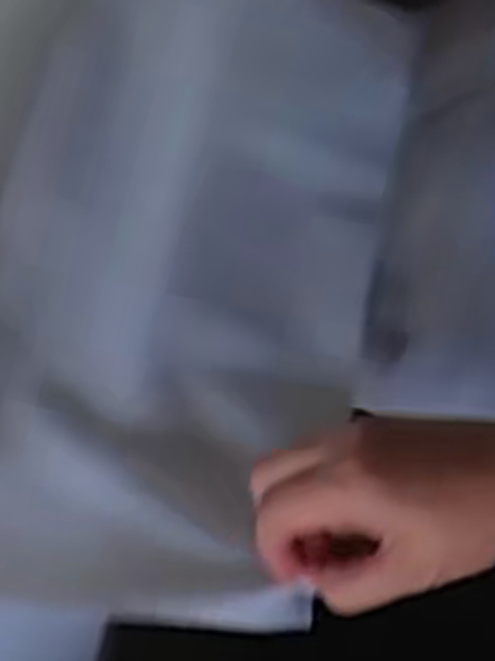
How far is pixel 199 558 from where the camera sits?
549mm

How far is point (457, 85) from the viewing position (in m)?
1.089

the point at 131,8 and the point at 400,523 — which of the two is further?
the point at 131,8

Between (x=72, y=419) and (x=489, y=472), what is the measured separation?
0.228m

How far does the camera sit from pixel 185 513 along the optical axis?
22.59 inches

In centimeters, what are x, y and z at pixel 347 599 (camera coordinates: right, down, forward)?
(4.0, 10.8, 50.0)

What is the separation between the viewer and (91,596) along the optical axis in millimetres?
540

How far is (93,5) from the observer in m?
0.788

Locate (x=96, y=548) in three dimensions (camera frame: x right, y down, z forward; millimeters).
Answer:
(-67, 97, 561)

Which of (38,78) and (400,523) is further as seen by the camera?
(38,78)

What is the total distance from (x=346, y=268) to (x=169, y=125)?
149 millimetres

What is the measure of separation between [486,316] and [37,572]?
621 mm

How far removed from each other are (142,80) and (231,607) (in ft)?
1.205

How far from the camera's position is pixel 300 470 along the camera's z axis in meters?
0.505

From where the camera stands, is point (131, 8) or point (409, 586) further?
point (131, 8)

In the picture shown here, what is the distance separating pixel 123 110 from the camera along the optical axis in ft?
2.554

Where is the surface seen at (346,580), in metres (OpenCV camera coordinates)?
(0.039, 0.101, 0.501)

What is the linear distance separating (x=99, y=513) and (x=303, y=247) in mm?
215

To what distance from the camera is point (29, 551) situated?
0.566m

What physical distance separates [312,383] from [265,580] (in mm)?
163

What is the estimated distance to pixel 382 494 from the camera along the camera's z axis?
1.547 ft
